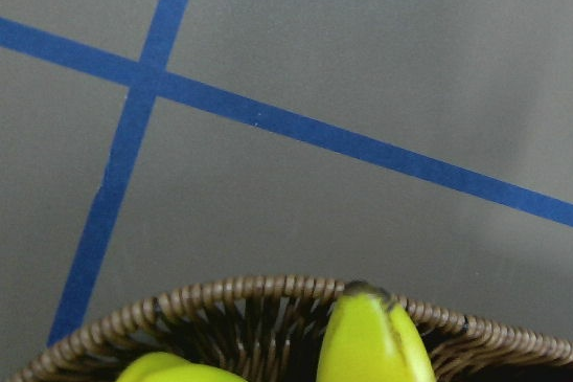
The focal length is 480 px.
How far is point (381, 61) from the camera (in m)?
0.201
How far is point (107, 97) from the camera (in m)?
0.181
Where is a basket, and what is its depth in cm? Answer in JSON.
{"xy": [256, 327], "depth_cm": 17.7}
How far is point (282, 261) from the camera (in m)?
0.198
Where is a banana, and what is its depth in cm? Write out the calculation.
Location: (372, 358)
Edges: (323, 340), (420, 340)
Apparent size = 420 - 323 = 97 px
Physical size: about 3.0 cm
Depth = focal length * physical size / apparent size = 480 * 3.0 / 97 = 14.8 cm
